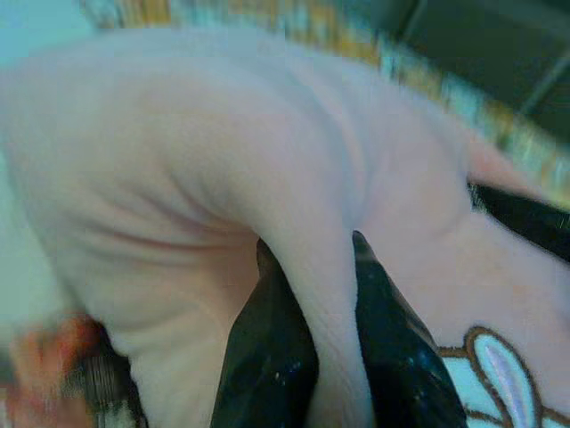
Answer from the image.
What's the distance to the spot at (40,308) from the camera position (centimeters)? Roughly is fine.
I'd estimate 22 centimeters.
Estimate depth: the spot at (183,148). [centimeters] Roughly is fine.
Somewhere near 8 centimeters.
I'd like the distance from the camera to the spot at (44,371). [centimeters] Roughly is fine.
About 19 centimeters from the camera.
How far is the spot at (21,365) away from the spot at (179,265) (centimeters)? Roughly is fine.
About 14 centimeters.
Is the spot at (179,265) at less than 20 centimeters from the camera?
Yes
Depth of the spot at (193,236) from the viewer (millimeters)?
The depth is 101 millimeters.
